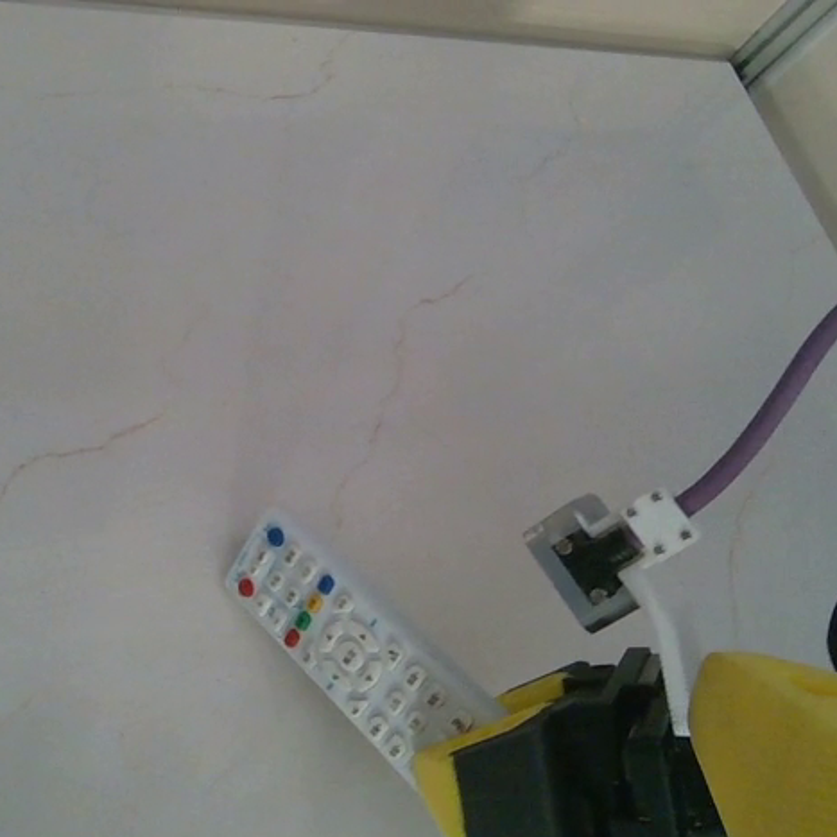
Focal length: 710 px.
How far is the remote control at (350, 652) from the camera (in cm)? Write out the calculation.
Physical span: about 4.8 cm
Endpoints: (320, 686), (391, 608)
Apparent span = sqrt((391 - 320)^2 + (686 - 608)^2) = 105 px
Depth = focal length * physical span / apparent span = 710 * 4.8 / 105 = 32.5 cm
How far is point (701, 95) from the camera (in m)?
0.649
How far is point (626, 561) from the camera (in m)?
0.227
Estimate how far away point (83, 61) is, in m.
0.423
